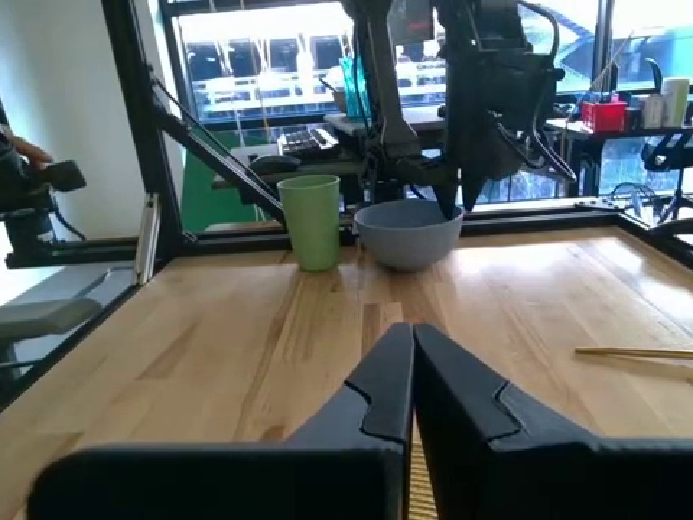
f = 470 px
Operator: If you measured from the camera, how much farther would the point at column 491, row 48 be than the point at column 514, row 473 in cm?
Robot: About 44cm.
Operator: What is the distance between the camera and the point at column 441, row 395 in cm?
Robot: Close to 8cm.
Operator: Estimate the distance between the camera and the point at column 594, row 305. Give it in cm.
Robot: 49cm, roughly.
Operator: Report the depth value at the point at column 630, row 28. Give it in cm.
Robot: 316cm.
Operator: If I'm looking through this camera, how far away is the point at column 589, row 139 in cm?
Robot: The point at column 589, row 139 sits about 225cm away.
